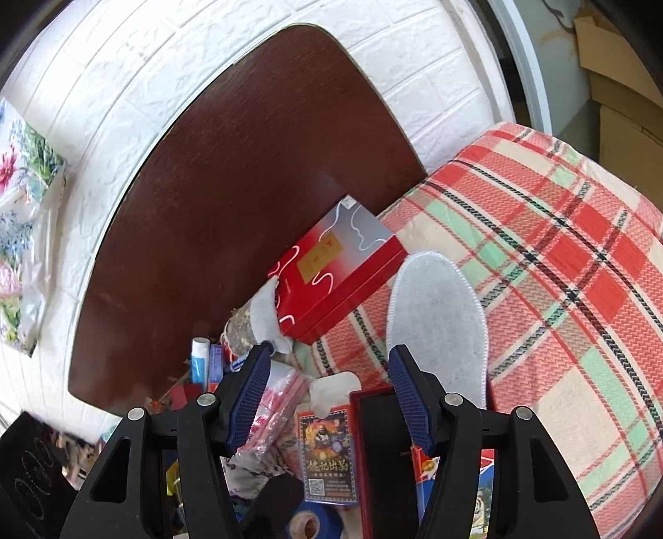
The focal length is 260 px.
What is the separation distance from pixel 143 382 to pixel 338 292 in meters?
0.45

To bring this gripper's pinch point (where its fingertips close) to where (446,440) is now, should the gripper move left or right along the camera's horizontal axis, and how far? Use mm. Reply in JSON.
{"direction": "right", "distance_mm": 34}

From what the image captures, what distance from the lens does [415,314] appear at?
17.9cm

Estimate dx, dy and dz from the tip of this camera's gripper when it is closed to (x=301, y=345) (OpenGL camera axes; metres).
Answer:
(-0.032, -0.031, -0.140)

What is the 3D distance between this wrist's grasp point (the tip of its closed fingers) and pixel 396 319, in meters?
0.07

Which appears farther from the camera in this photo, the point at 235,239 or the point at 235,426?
the point at 235,239

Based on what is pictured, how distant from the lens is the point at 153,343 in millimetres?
329

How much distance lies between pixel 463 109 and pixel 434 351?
0.36m

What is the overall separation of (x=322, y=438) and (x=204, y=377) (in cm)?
23.0

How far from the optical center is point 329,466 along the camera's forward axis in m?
0.17

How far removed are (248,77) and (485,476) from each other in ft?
1.18

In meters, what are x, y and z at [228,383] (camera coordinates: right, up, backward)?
(-0.040, -0.040, -0.091)

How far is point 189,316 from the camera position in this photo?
1.049 ft

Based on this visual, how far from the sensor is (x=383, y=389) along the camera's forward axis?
174 mm

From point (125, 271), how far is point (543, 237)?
0.45 meters

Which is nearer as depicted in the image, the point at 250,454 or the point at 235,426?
the point at 235,426

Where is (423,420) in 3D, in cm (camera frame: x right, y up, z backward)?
(3.0, -4.4, -7.0)

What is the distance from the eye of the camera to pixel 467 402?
0.07 meters

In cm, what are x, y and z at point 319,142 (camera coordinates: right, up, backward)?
(-1.1, 14.4, -23.2)

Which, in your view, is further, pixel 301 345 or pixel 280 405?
pixel 301 345

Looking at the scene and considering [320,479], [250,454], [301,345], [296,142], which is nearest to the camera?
[320,479]

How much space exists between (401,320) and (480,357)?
2.54 inches

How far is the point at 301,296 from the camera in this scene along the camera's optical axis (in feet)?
0.80

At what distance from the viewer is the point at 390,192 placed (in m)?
0.29

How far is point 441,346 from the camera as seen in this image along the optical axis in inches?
6.35

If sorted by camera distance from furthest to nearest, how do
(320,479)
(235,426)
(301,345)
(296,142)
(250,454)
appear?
(301,345) > (296,142) > (250,454) > (320,479) > (235,426)

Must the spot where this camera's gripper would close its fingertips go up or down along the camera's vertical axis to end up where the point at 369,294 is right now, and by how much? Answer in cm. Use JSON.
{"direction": "up", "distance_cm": 2.6}
